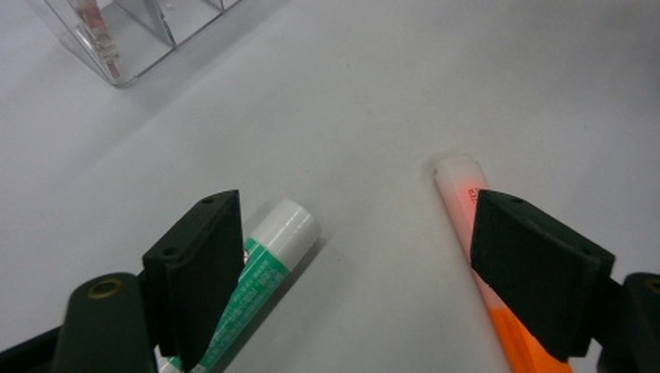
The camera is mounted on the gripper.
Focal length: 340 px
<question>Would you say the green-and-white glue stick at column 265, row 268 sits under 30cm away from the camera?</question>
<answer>yep</answer>
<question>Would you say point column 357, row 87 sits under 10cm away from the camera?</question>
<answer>nope</answer>
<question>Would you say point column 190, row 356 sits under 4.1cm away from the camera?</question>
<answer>nope</answer>
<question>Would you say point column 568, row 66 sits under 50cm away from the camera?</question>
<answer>yep</answer>
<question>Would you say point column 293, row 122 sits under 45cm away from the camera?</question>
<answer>yep</answer>
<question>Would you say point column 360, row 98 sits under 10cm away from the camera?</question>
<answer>nope</answer>
